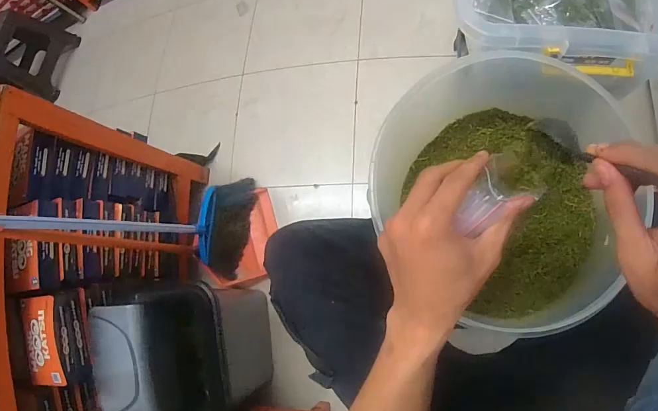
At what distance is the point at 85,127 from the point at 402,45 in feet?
3.02

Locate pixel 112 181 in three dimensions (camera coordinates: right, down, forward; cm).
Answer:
(-55.4, -7.3, 92.6)

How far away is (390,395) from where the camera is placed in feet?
0.99

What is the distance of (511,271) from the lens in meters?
0.43

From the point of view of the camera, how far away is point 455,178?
286mm

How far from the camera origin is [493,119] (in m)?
0.50

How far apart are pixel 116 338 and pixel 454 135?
749 millimetres

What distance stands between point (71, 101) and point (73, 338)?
1.45 m

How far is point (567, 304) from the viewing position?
400 mm

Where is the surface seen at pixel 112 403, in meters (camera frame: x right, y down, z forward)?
(-0.482, 0.389, 0.701)

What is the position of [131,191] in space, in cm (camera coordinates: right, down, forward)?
(-52.2, -4.8, 97.9)

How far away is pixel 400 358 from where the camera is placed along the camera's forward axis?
0.30m

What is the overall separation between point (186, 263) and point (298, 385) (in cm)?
46.5

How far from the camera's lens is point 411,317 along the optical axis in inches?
11.61

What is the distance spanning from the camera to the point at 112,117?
59.18 inches

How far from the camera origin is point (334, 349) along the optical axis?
0.52 meters

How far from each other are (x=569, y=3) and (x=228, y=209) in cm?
101.2
